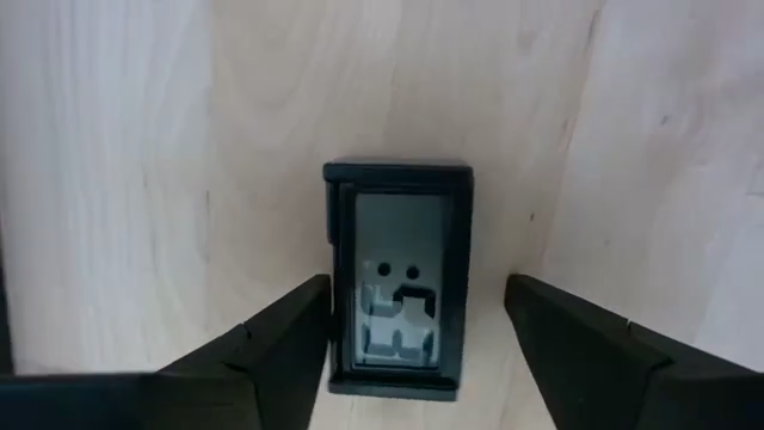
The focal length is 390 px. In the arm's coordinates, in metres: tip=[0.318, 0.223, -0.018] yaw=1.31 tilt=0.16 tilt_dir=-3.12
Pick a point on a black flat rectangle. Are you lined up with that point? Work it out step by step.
Black flat rectangle: at (398, 293)
Spot straight below the gripper: (420, 286)
Gap right in the picture ≈ -0.006 m
Gap up in the picture ≈ 0.006 m
Picture right, in the arm's axes = (cos(yaw), sin(yaw)) = (cos(1.31), sin(1.31)) = (0.258, 0.966)
Picture up, in the arm's axes = (-sin(yaw), cos(yaw)) = (-0.966, 0.258)
Move = gap right · picture right + gap up · picture up = -0.006 · (0.258, 0.966) + 0.006 · (-0.966, 0.258) = (-0.007, -0.004) m
New position = tip + move = (0.318, 0.223) + (-0.007, -0.004) = (0.311, 0.219) m
Length of the move = √((-0.007)² + (-0.004)²) = 0.008 m
Lined up (within 0.02 m)? 0.008 < 0.02, so yes
